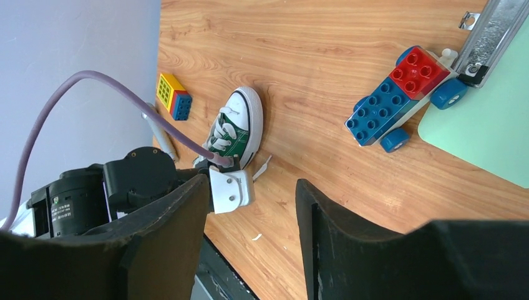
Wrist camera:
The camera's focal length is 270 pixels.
Query: Suppose the camera faces due south. Is the sneaker on the east or west side of the toy block at pixel [419, 73]?
Result: East
Query: A cursor meant for the toy block at pixel [419, 73] was placed on the sneaker by mistake. Which direction, as seen in this photo, corrects it: left or right?
Result: Right
Query: Cropping in from just one edge, from which edge, bottom or top, would the sneaker survive longer than the toy block at pixel [419, 73]?
Result: Top
Query: If this scene were split into depth-ordered layers for compositing, would the layer for the sneaker sit below the layer for the toy block at pixel [419, 73]?
Result: Yes
Query: Is the claim 'the sneaker is nearer the camera than the toy block at pixel [419, 73]' false?
Result: Yes
